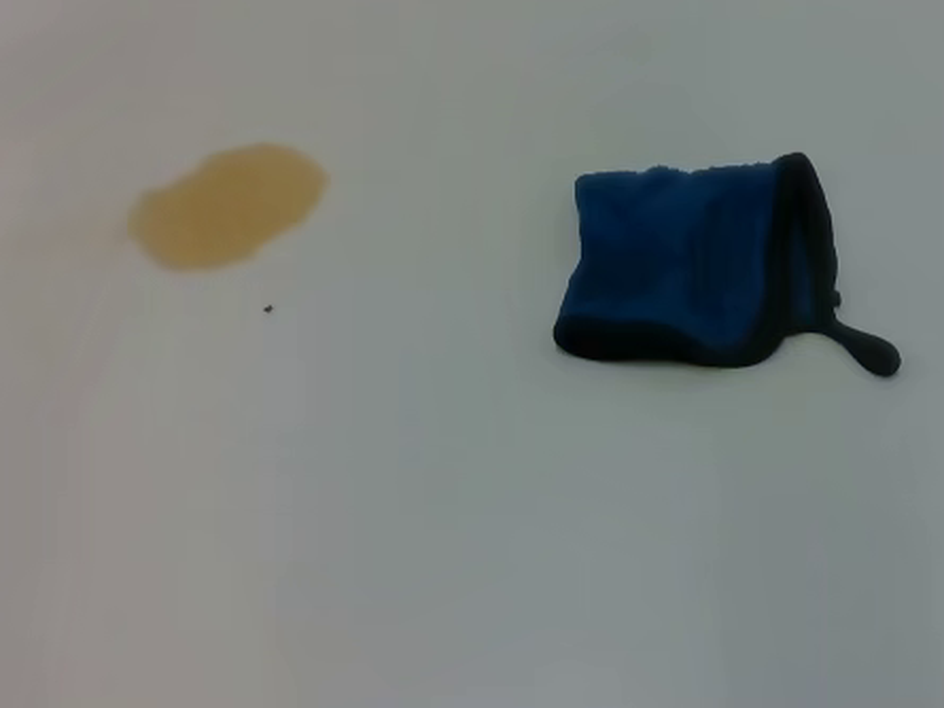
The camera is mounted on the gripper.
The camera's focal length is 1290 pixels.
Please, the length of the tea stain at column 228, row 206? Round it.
Roughly 9 cm.
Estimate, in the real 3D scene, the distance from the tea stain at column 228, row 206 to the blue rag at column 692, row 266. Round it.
Roughly 23 cm.
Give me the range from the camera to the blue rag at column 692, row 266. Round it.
Roughly 57 cm.
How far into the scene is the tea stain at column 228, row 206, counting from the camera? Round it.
Roughly 62 cm.
